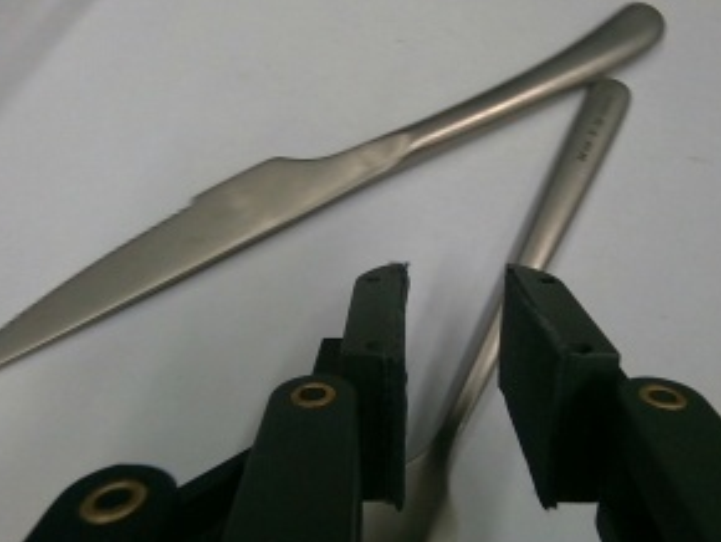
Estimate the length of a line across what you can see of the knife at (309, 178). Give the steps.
Physical size ≈ 21.4 cm
Edges: (2, 327), (654, 11)
Apparent size = √((654 - 2)² + (327 - 11)²) = 725 px
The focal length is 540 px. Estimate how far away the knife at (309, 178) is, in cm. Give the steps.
Distance from the camera = focal length · physical size / apparent size = 540 · 21.4 / 725 = 15.9 cm
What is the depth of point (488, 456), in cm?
12.2
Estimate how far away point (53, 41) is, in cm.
16.7
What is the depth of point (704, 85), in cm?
17.8
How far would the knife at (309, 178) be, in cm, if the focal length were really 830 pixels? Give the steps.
Distance from the camera = focal length · physical size / apparent size = 830 · 21.4 / 725 = 24.5 cm
